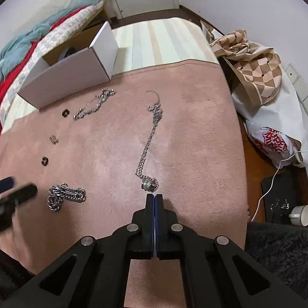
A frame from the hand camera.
| the spot at pixel column 110, row 220 z distance from camera | 136 millimetres |
| depth to the plastic bag located at column 273, row 140 | 389 millimetres |
| estimated depth of the checked cloth located at column 257, row 71 | 444 millimetres |
